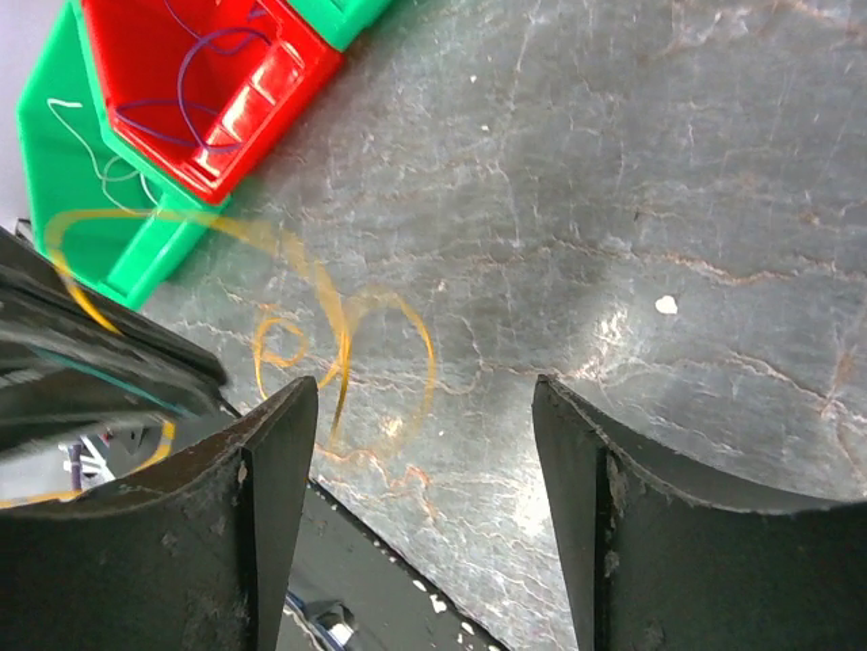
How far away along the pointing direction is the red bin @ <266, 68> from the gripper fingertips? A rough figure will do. approx. 188 millimeters
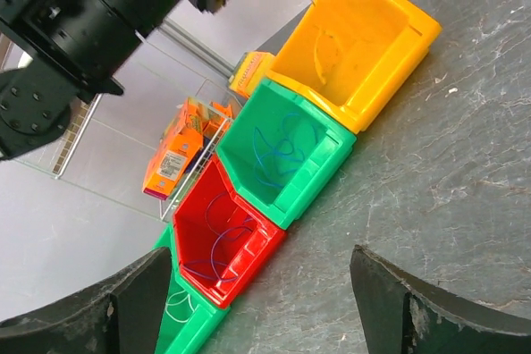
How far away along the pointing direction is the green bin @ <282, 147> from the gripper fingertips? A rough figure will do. approx. 307 millimeters
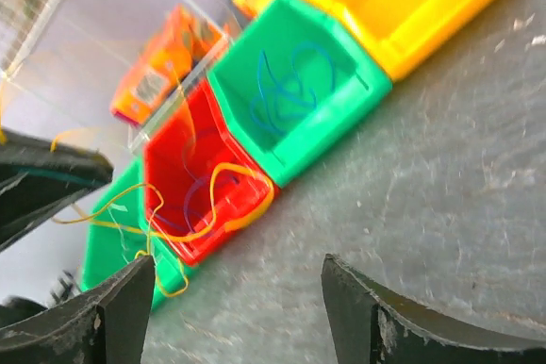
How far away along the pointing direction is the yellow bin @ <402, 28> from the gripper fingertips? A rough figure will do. approx. 199 millimeters
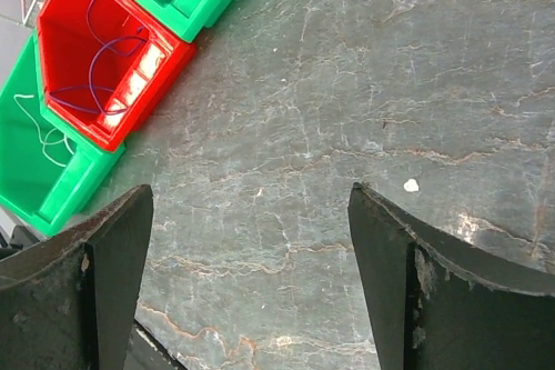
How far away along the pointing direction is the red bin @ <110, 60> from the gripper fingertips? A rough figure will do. approx. 278 millimeters
